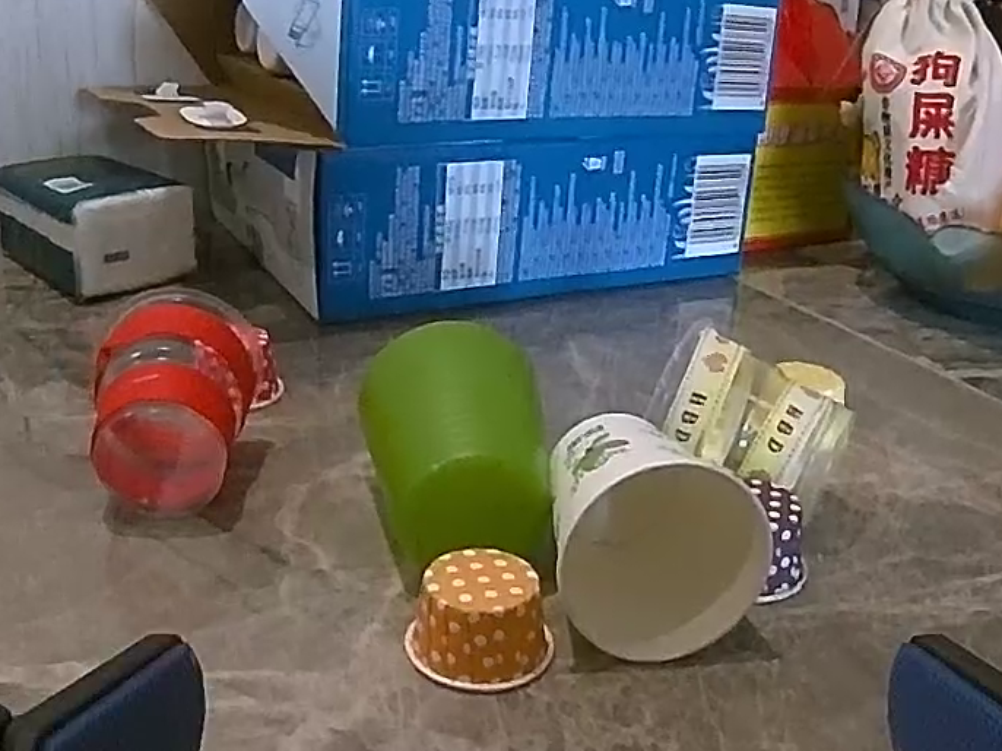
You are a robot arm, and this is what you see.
(1) If the arm must grab whichever item is horizontally nearer the left edge of the image, which does it take, the white paper cup at x=660, y=536 or the small orange dotted cup at x=473, y=636?
Solution: the small orange dotted cup
(2) If image x increased to the left instead, would the x of the white paper cup at x=660, y=536 minus the x of the green cup at x=450, y=411 be negative or positive?
Solution: negative
